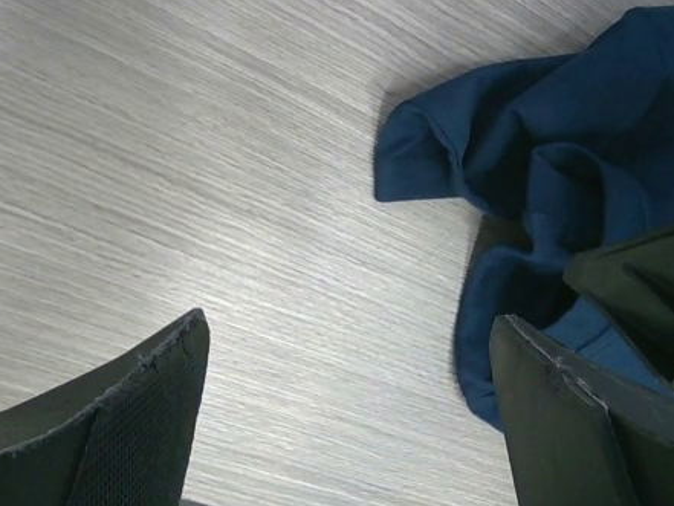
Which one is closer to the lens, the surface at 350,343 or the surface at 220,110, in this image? the surface at 220,110
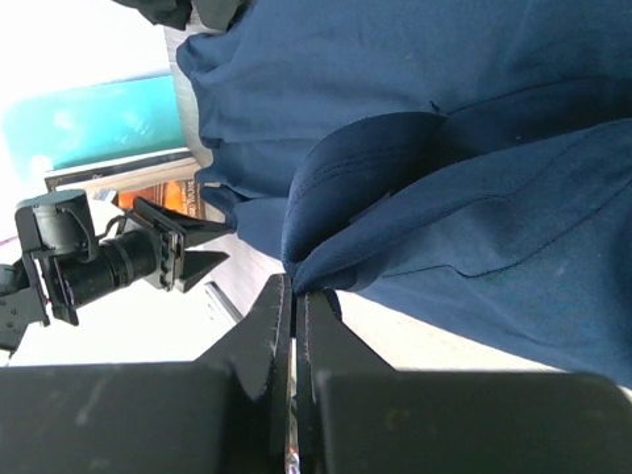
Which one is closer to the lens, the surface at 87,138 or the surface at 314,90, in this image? the surface at 314,90
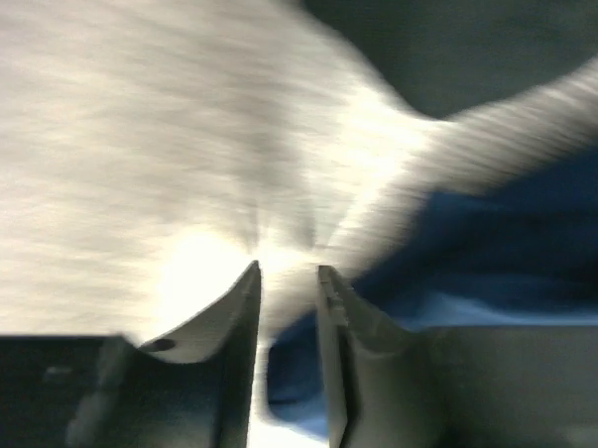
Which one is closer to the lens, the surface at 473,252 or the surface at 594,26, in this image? the surface at 594,26
